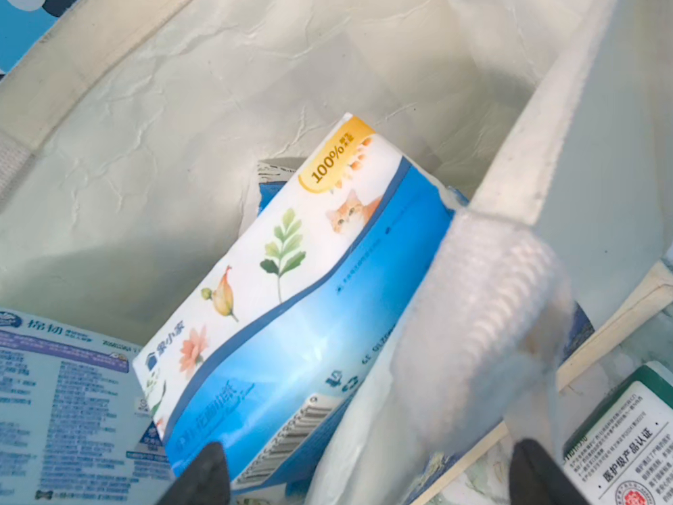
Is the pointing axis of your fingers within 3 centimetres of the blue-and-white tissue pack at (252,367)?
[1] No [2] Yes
1
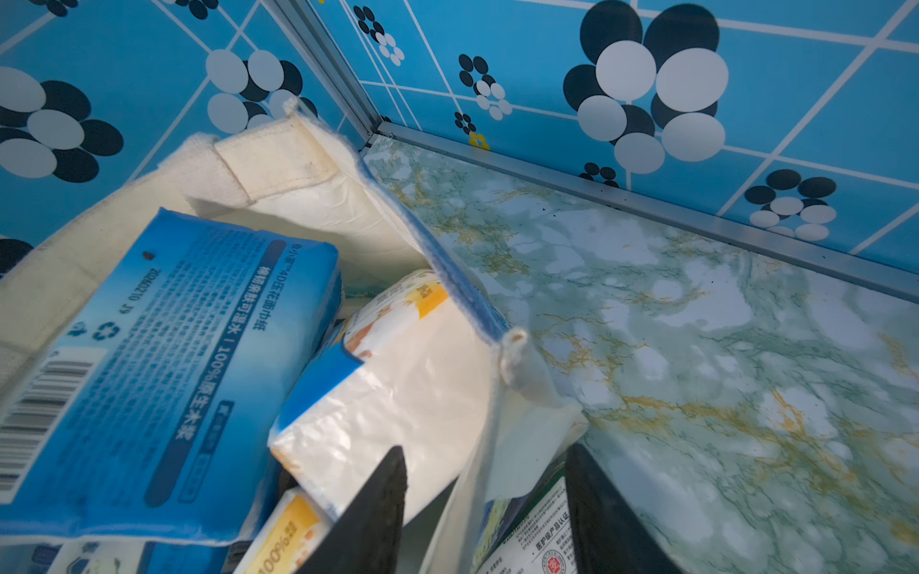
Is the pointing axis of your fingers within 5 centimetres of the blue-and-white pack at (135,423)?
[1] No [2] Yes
1
